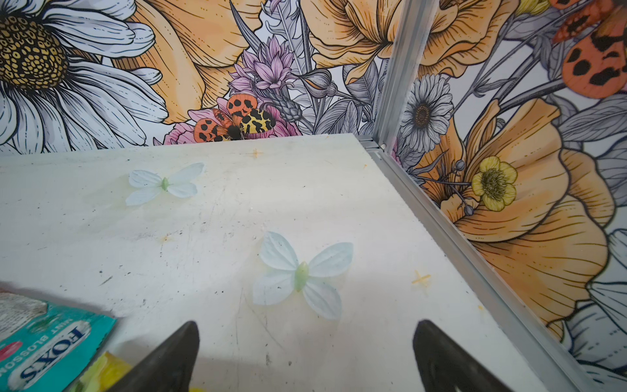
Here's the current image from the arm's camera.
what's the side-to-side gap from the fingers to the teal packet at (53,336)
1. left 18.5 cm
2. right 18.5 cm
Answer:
1.
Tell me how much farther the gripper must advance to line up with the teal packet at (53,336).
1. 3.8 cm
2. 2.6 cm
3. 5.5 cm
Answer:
1.
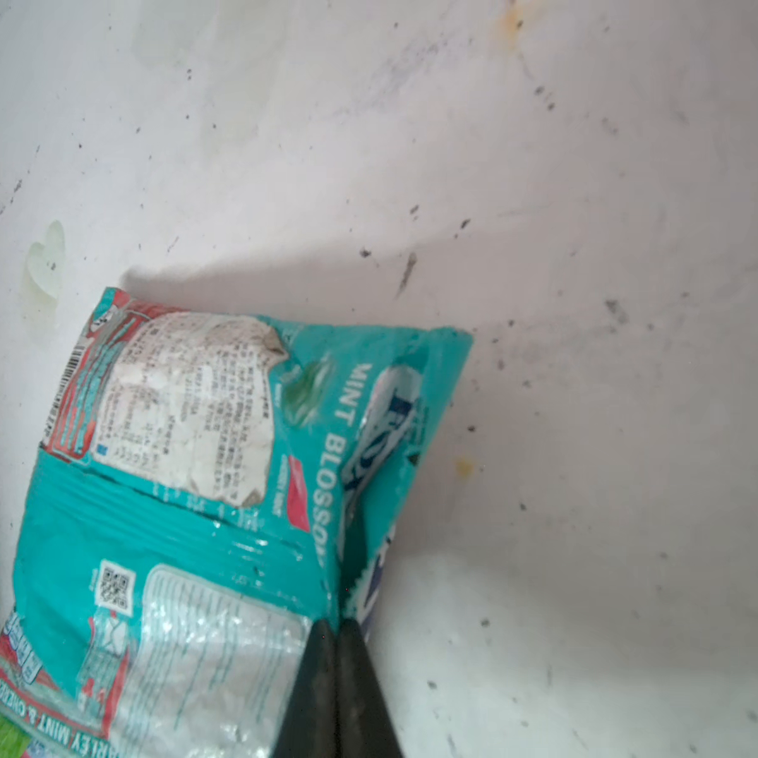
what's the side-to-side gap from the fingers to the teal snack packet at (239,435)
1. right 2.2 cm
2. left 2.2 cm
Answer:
2.
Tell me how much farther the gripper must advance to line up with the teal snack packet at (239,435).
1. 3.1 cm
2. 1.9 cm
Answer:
2.
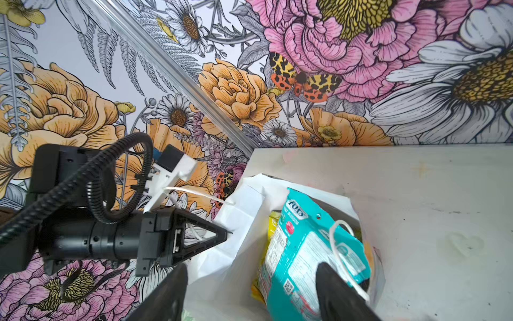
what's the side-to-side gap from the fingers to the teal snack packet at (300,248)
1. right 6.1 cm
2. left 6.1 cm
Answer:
1.
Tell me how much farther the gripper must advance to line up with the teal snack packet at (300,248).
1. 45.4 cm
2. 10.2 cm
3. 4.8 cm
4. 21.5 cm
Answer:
2.
